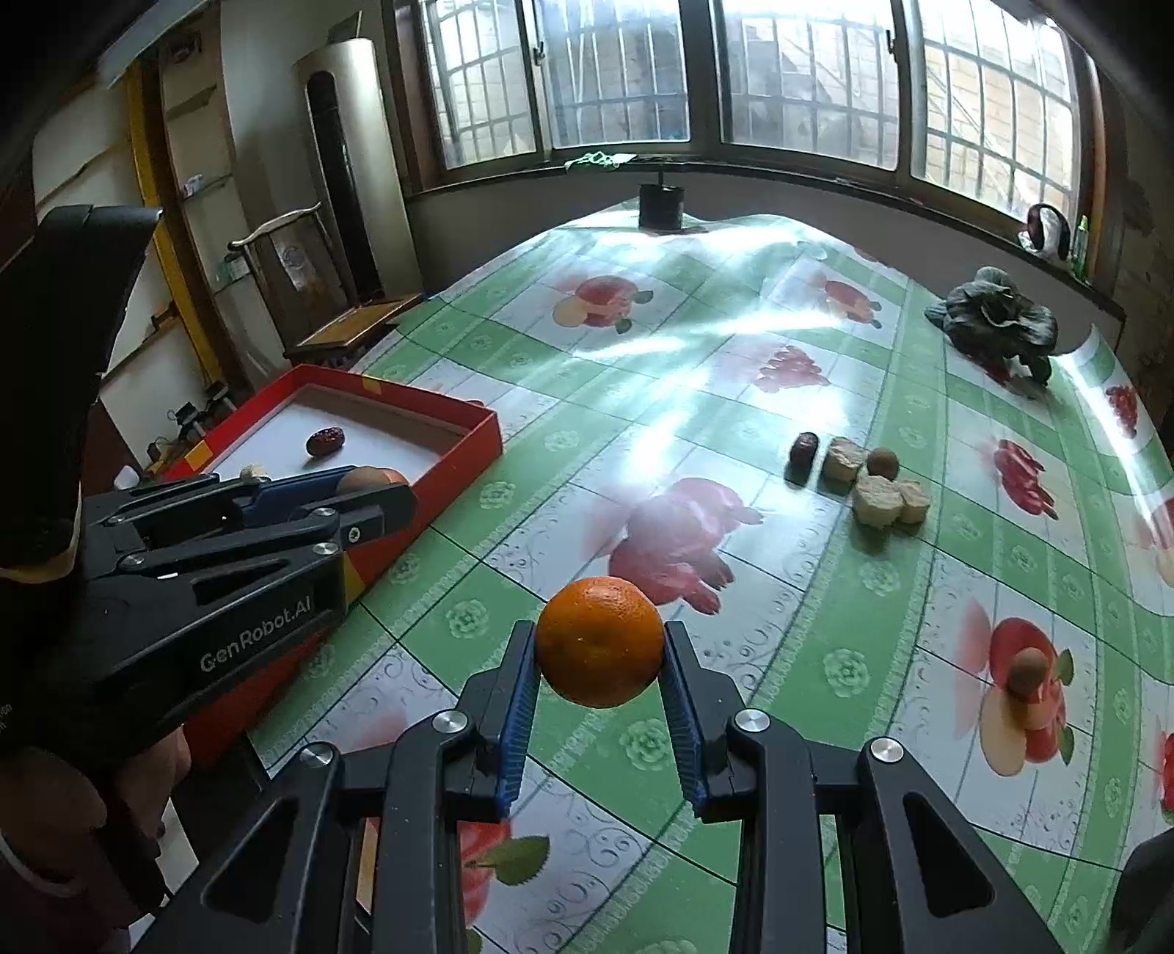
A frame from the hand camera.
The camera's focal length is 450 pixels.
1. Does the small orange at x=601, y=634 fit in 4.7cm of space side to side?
yes
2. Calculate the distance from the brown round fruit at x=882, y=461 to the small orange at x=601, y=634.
about 21.4cm
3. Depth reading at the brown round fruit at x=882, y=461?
about 22.2cm
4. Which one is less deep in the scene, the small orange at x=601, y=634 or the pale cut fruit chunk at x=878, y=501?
the small orange
